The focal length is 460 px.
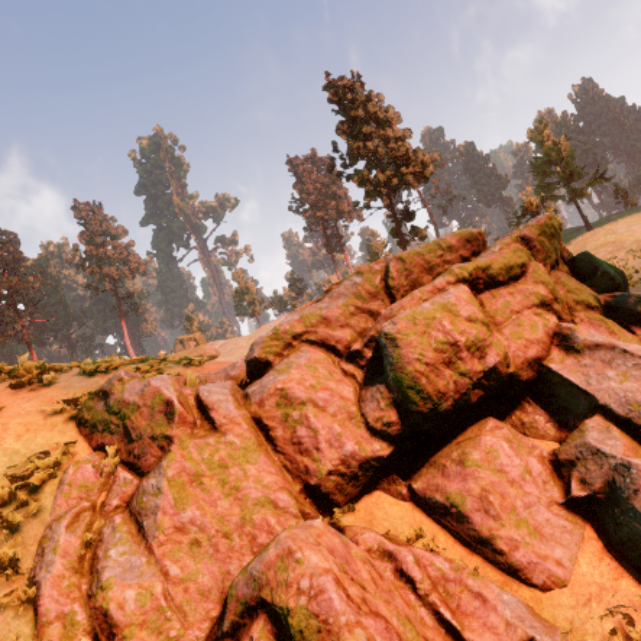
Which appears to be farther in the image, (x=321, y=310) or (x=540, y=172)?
(x=540, y=172)

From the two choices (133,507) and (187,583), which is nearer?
(187,583)

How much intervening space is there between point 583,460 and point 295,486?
402cm

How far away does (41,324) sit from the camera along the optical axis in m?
82.7

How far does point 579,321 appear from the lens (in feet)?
28.4

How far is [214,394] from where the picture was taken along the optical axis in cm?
743

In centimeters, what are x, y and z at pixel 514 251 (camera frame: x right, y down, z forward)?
(371, -134, 836)

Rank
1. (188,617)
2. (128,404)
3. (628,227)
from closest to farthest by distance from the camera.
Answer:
1. (188,617)
2. (128,404)
3. (628,227)

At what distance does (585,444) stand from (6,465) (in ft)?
26.7

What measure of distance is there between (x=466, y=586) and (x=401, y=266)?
5144mm

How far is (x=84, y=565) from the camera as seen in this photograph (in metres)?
6.03

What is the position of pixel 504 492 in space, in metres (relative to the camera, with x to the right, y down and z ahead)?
(2.49, 2.28, 6.19)

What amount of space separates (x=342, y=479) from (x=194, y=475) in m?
1.94

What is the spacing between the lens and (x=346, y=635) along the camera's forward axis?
4176 millimetres

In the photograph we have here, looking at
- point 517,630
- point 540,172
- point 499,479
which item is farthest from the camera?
point 540,172

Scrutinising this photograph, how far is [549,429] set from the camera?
24.4 ft

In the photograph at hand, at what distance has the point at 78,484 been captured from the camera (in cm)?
692

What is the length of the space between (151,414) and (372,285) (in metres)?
4.10

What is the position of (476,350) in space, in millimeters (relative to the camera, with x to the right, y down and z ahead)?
(2377, 436, 6811)

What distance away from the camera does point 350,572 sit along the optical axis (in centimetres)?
486

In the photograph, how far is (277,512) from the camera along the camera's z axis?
615 centimetres

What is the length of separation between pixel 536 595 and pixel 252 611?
3268 mm

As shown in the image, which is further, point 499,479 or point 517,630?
point 499,479
